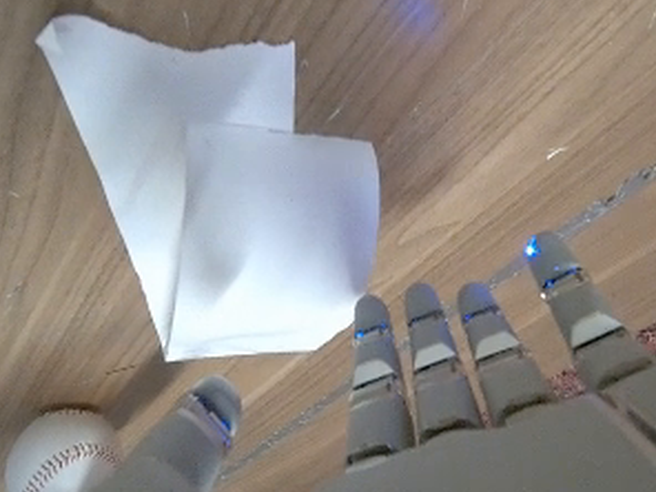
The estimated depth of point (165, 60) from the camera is 7.0 in.
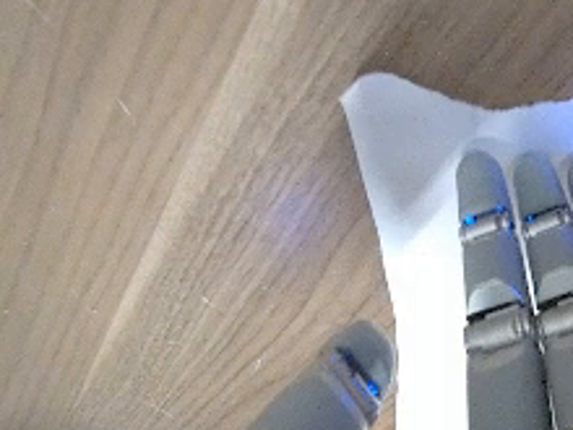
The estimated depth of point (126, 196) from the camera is 9.4 in.
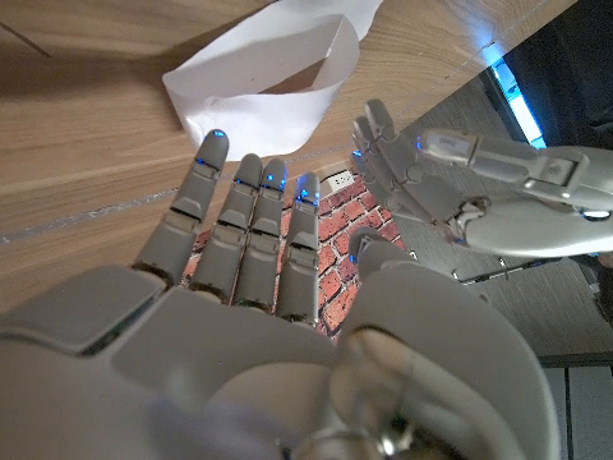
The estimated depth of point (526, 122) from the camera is 69.0 in.
